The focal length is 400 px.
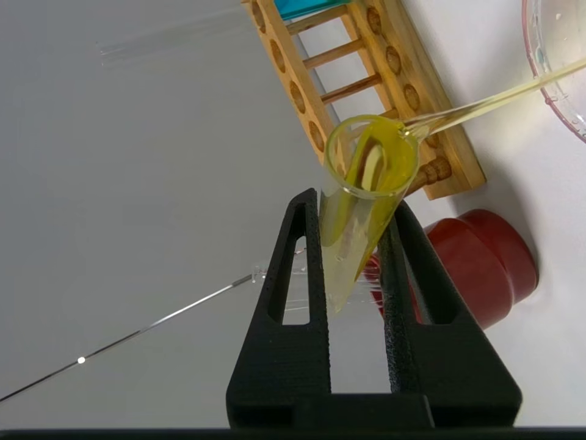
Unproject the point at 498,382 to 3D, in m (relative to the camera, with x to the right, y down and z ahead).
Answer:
(0.036, 0.029, 0.067)

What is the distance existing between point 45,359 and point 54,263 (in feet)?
0.33

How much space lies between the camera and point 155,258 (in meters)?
0.45

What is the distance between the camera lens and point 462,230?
0.25m

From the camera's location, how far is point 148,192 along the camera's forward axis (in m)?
0.45

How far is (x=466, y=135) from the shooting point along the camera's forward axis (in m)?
0.25

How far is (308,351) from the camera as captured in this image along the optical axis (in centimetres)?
7.7

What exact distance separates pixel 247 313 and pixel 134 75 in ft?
0.98

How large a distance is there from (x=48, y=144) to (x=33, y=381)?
252 millimetres

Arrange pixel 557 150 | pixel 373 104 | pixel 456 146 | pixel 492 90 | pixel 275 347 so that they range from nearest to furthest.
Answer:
pixel 275 347
pixel 557 150
pixel 492 90
pixel 456 146
pixel 373 104

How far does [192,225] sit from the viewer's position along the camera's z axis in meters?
0.45

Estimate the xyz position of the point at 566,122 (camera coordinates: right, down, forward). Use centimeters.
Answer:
(9.4, -3.3, 12.9)

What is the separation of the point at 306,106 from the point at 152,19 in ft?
1.02

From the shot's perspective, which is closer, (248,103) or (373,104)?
(373,104)

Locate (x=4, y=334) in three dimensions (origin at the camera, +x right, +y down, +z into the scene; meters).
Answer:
(-0.302, 0.120, 0.427)

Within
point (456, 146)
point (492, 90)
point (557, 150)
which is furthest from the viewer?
point (456, 146)

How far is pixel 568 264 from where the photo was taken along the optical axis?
0.714ft

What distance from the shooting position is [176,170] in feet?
1.48

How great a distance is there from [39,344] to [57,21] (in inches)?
13.78

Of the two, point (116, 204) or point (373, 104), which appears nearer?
point (373, 104)

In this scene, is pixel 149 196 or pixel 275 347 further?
pixel 149 196

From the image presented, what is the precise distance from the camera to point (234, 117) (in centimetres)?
46.0

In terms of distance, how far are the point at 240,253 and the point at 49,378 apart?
9.40 inches
